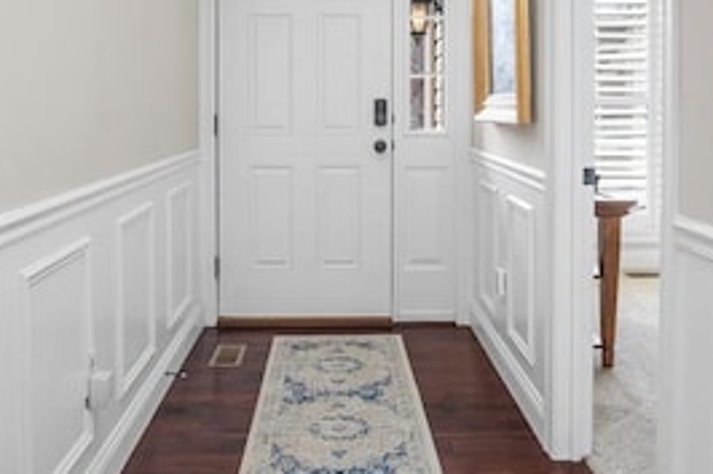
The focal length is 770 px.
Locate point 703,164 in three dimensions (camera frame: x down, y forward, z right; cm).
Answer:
(-14, 142, 64)

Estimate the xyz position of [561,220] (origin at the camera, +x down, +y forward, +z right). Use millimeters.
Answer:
(-61, 2329, 614)

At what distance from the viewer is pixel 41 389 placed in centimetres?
178

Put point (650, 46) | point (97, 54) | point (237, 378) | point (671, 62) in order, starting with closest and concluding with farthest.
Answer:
1. point (671, 62)
2. point (97, 54)
3. point (237, 378)
4. point (650, 46)

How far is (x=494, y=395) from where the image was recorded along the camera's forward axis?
9.86ft

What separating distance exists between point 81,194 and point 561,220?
137cm

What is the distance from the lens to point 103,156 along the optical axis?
2143 mm

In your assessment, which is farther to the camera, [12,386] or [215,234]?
[215,234]

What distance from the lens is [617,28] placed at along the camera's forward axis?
4.92 m

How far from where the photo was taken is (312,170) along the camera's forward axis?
12.5 ft

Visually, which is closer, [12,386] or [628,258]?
[12,386]

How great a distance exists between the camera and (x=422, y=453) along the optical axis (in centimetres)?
253

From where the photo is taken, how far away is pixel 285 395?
2994 mm

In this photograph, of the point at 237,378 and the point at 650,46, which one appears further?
the point at 650,46

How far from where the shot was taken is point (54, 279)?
1.83m

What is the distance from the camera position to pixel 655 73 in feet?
16.2

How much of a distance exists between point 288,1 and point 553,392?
2.22m

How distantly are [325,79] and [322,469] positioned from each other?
1953mm

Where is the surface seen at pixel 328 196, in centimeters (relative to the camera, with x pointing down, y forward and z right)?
(-22, 383, -14)

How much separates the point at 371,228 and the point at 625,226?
2.08 meters

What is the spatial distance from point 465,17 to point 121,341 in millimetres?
2244

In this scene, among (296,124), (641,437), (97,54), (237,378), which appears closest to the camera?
(97,54)

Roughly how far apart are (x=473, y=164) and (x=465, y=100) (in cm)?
35
